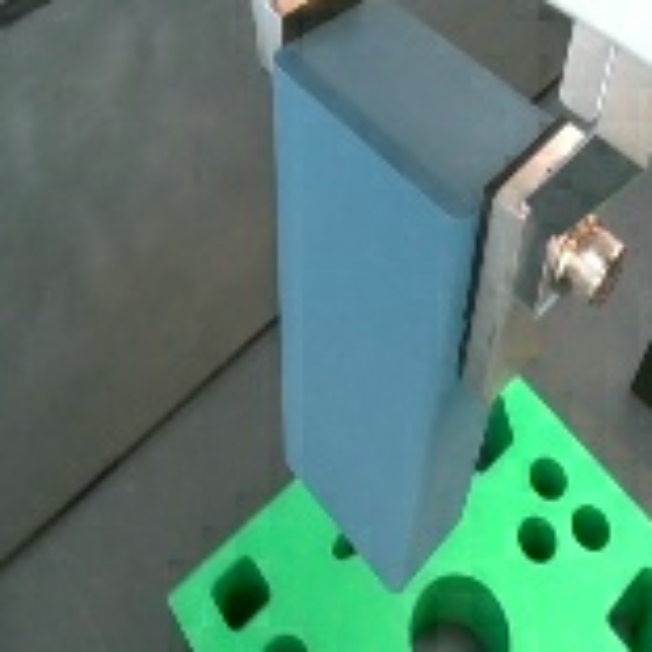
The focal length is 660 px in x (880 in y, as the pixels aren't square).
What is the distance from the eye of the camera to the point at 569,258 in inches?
4.26

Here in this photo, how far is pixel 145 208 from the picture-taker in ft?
1.50

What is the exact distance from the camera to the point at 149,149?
1.502ft

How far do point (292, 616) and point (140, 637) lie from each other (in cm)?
10.8

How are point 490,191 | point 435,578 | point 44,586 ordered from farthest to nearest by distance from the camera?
point 44,586 > point 435,578 > point 490,191

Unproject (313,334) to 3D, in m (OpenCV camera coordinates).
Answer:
(-0.003, 0.002, 0.162)

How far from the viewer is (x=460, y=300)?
0.12 meters

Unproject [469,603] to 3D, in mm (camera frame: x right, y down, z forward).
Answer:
(81, 118, 363)

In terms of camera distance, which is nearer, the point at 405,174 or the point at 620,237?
the point at 405,174

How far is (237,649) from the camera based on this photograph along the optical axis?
1.093 ft

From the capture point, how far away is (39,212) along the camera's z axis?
426 mm

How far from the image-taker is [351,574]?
35.1 centimetres

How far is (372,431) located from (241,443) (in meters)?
0.31

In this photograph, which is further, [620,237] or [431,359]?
[620,237]

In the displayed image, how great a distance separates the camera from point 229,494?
435mm

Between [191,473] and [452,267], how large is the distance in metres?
0.36

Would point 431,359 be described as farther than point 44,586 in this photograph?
No

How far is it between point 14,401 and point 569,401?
14.64 inches

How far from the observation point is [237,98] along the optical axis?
48.7cm

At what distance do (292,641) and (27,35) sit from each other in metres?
0.32

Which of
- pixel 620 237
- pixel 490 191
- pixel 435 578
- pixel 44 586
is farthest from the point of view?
pixel 620 237

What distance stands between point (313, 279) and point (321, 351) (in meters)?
0.02

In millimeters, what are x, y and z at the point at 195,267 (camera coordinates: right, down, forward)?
(-91, -30, 473)
